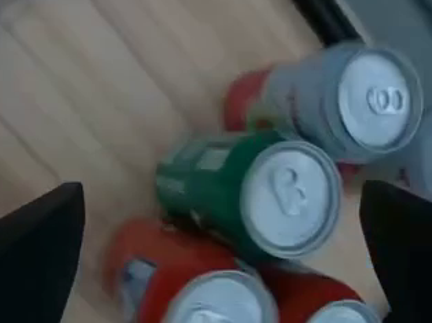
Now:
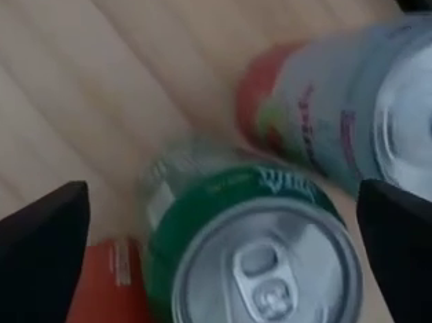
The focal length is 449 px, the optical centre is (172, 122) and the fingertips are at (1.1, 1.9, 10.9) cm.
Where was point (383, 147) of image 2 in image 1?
[344, 115]
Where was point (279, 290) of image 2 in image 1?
[299, 195]
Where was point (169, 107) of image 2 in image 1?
[175, 115]
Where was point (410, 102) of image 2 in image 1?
[355, 89]
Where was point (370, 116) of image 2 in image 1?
[335, 97]
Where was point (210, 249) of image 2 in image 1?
[261, 171]
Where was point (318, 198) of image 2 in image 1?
[311, 146]
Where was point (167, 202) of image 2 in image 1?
[223, 154]
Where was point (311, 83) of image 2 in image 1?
[293, 84]
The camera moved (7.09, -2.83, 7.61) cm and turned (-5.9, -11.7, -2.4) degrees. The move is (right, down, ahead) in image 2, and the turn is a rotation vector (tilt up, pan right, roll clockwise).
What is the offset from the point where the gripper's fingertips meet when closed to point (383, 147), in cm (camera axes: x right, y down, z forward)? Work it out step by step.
Same point in image 1: (344, 115)
Lens distortion: small
With the camera's turn undone = (344, 115) rotated by (5.9, 11.7, 2.4) degrees = (463, 75)
Disparity in x = 463 - 383 = 80 px
Pixels from centre = 463 - 172 = 291 px
Depth = (focal length · move right - pixels from centre · move ahead) / disparity = (449 · 7.09 - 291 · 7.61) / 80 = (3183.41 - 2214.51) / 80 = 968.9 / 80 = 12.1 cm
Right of the camera = (x - centre x) · depth / focal length = (383 - 172) · 12.1 / 449 = 5.7 cm
Down from the camera = (y - centre y) · depth / focal length = (147 - 122) · 12.1 / 449 = 0.7 cm
From the fingertips = (right, down, depth) - fingertips = (5.7, 0.7, 12.1) - (1.1, 1.9, 10.9) = (4.6, -1.2, 1.2) cm
Would closing now pinch that exact spot? no
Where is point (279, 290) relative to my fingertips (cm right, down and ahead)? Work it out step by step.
Same point in image 1: (299, 195)
Lens distortion: small
With the camera's turn undone = (299, 195) rotated by (5.9, 11.7, 2.4) degrees = (401, 160)
Disparity in y = 160 - 290 = -130 px
Pixels from centre = 160 - 122 = 38 px
Depth = (focal length · move down - pixels from centre · move ahead) / disparity = (449 · (-2.83) - 38 · 7.61) / (-130) = (-1270.67 - 289.18) / (-130) = -1559.85 / (-130) = 12.0 cm
Right of the camera = (x - centre x) · depth / focal length = (279 - 172) · 12.0 / 449 = 2.9 cm
Down from the camera = (y - centre y) · depth / focal length = (290 - 122) · 12.0 / 449 = 4.5 cm
From the fingertips = (right, down, depth) - fingertips = (2.9, 4.5, 12.0) - (1.1, 1.9, 10.9) = (1.8, 2.6, 1.1) cm
Would closing now pinch that exact spot? no
